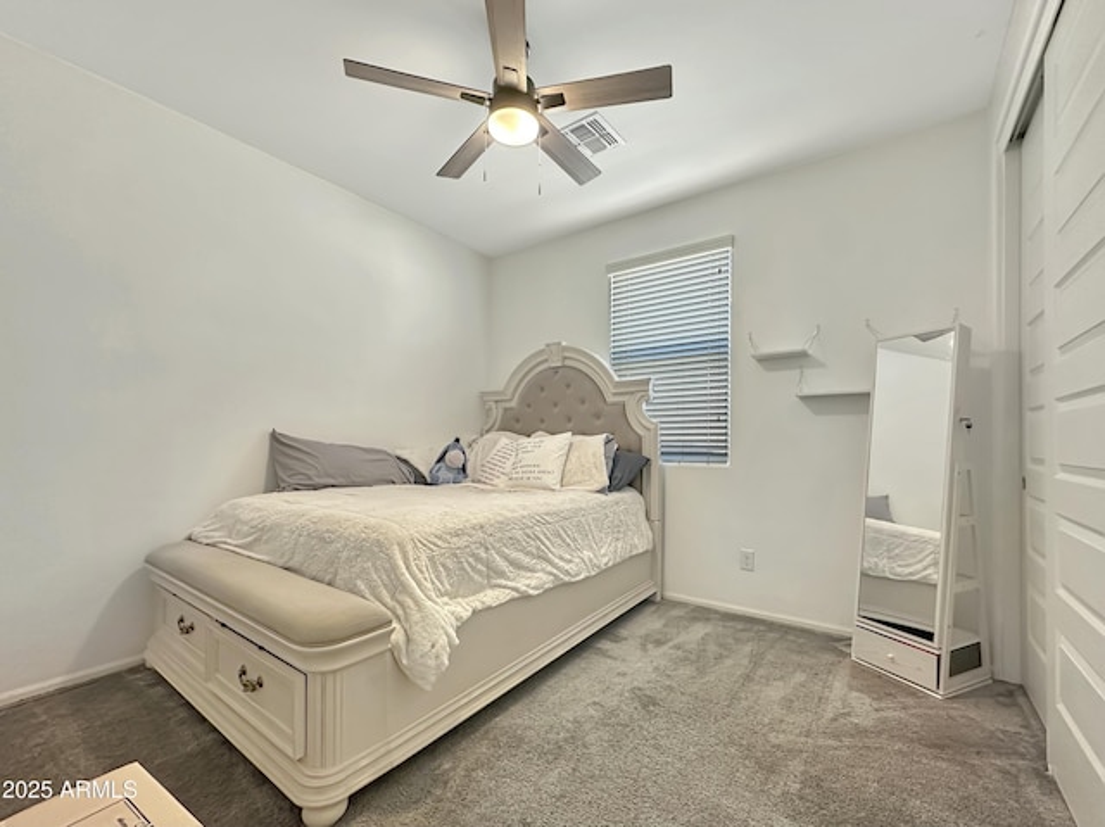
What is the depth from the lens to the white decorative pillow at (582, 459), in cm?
287.3
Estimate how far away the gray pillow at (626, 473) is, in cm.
295.3
